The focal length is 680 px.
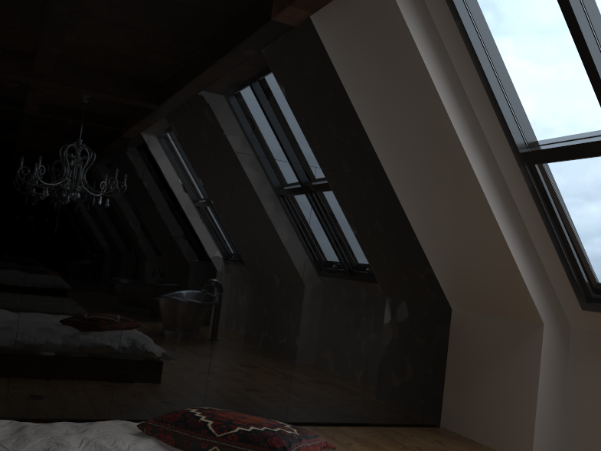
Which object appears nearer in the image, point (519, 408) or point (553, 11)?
point (553, 11)

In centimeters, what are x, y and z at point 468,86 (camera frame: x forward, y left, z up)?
(456, -114, 94)

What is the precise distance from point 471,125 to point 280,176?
4.88 ft

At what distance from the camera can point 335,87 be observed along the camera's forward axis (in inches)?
214

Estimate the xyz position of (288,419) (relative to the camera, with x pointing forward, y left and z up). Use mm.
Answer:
(5240, 93, -1493)

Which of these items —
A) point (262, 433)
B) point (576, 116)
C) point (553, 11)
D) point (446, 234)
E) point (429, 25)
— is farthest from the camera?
point (446, 234)

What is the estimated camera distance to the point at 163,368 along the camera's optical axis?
4.85 meters

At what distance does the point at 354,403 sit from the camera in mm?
5478

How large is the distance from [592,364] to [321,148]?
8.36 feet

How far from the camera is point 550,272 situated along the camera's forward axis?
15.9 ft

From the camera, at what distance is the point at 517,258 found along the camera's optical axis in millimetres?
4785

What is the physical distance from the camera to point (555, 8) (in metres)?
3.74

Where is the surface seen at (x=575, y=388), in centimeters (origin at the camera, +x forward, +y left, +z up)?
(488, -199, -118)

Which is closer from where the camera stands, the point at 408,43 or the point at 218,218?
the point at 408,43

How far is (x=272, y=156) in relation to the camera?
521cm

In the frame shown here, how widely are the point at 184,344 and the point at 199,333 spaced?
0.43 ft

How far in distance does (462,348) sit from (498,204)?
1519 millimetres

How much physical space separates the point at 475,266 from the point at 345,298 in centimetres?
105

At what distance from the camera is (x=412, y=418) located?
18.7 ft

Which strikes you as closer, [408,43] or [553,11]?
[553,11]

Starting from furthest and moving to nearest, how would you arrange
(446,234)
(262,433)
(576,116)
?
1. (446,234)
2. (576,116)
3. (262,433)

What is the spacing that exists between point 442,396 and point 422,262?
1.17 meters

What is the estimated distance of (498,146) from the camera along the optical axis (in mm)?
4625
